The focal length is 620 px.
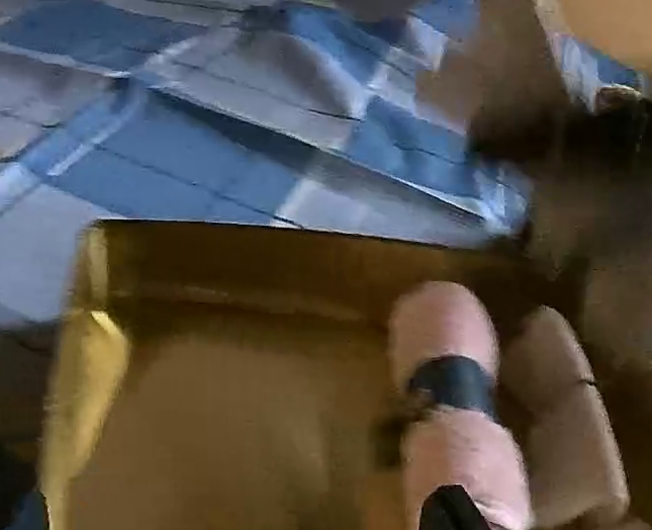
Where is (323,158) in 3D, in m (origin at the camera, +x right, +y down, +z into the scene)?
(0.000, -0.074, 0.428)

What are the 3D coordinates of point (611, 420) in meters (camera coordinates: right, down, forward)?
(0.155, 0.078, 0.300)

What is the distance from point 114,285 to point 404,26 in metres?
0.487

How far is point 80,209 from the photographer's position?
1.080 feet

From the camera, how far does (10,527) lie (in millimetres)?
86

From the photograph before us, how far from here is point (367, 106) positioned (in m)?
0.517

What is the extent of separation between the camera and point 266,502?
0.739 ft

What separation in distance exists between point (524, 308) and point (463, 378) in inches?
3.57

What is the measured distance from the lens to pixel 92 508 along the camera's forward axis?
0.203 meters

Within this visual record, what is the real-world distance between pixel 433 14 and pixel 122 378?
0.567 metres

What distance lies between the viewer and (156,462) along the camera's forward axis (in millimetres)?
225

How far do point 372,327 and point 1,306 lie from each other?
0.182 meters

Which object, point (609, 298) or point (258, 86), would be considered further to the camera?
point (258, 86)

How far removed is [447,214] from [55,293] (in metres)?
0.256

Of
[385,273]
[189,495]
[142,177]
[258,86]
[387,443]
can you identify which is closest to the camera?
[189,495]

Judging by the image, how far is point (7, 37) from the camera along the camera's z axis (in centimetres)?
47.3

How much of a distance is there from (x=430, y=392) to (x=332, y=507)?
0.198 ft

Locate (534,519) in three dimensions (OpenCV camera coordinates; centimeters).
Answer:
(9.2, 10.4, 23.8)

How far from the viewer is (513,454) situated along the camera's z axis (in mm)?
228

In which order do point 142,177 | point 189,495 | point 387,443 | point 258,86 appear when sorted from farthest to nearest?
point 258,86
point 142,177
point 387,443
point 189,495

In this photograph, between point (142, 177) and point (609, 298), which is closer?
point (609, 298)

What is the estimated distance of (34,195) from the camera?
0.326 meters

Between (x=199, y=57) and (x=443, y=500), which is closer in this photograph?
(x=443, y=500)
